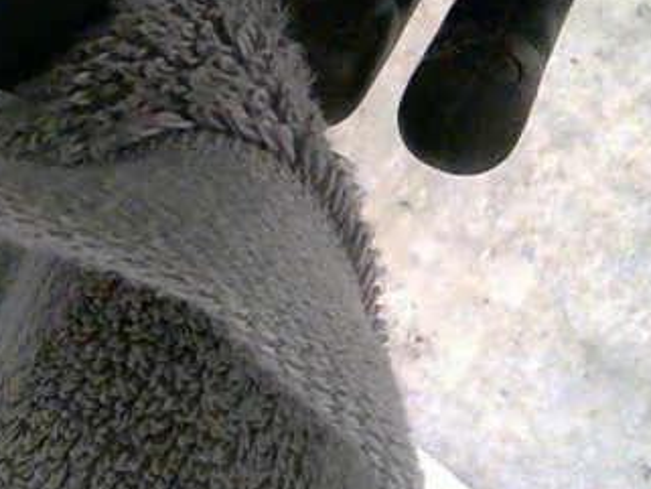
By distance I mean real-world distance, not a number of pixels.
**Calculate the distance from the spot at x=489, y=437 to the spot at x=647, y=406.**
About 125 mm.

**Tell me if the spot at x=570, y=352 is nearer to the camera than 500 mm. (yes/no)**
No.

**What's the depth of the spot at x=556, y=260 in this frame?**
About 690 mm.

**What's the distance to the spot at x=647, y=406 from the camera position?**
About 682 mm.

